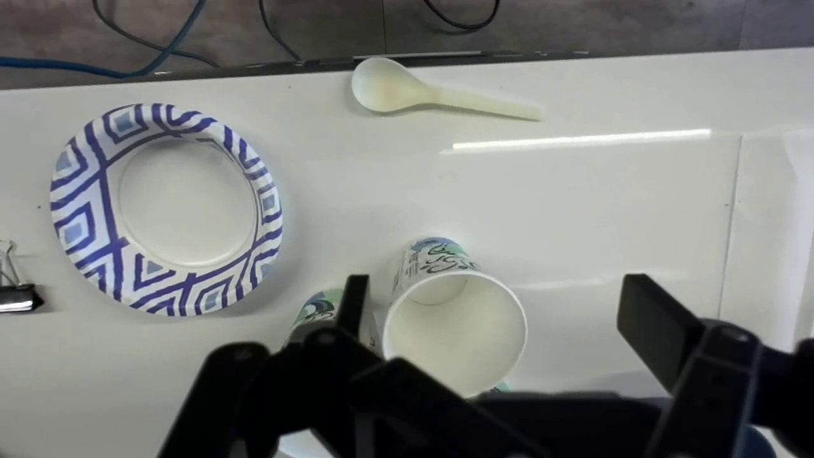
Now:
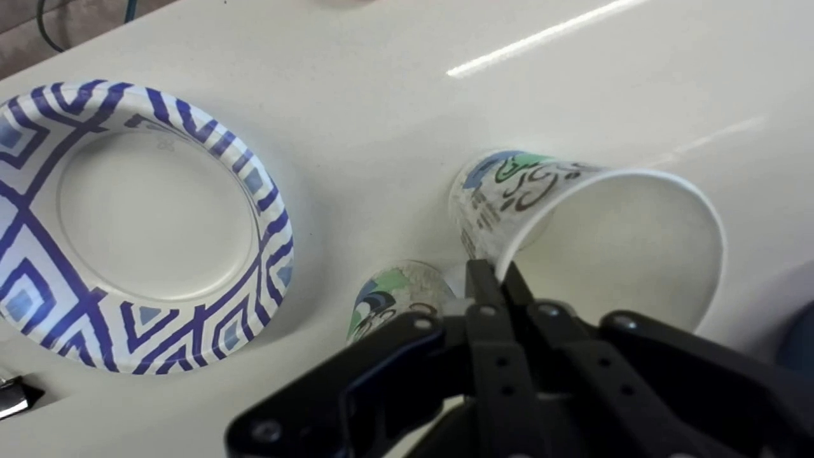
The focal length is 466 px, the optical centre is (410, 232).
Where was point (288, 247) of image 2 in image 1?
[274, 251]
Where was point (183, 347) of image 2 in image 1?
[173, 298]
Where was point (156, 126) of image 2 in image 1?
[217, 147]
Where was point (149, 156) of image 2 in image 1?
[201, 162]
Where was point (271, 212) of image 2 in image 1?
[272, 225]
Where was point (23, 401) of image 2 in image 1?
[28, 304]
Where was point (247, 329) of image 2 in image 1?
[224, 299]
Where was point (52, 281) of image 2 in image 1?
[98, 223]
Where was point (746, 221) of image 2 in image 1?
[586, 332]
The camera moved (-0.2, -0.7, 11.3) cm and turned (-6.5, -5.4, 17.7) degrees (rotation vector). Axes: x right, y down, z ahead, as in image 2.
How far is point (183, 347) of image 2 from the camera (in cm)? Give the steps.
Same point in image 1: (173, 298)
Lens distortion: small
With the camera's turn undone = (173, 298) rotated by (6.5, 5.4, -17.7) degrees = (250, 302)
Disparity in x = 250 - 183 = 67 px
Pixels from centre = 250 - 410 = -160 px
Depth = (focal length · move right - pixels from centre · move ahead) / disparity = (466 · (-0.2) - (-160) · 11.3) / 67 = (-93.2 - (-1808)) / 67 = 1714.8 / 67 = 25.6 cm
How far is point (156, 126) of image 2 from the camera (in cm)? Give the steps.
Same point in image 1: (217, 147)
Lens distortion: small
With the camera's turn undone = (217, 147) rotated by (6.5, 5.4, -17.7) degrees = (239, 152)
Disparity in x = 239 - 156 = 83 px
Pixels from centre = 239 - 410 = -171 px
Depth = (focal length · move right - pixels from centre · move ahead) / disparity = (466 · (-0.2) - (-171) · 11.3) / 83 = (-93.2 - (-1932.3)) / 83 = 1839.1 / 83 = 22.2 cm
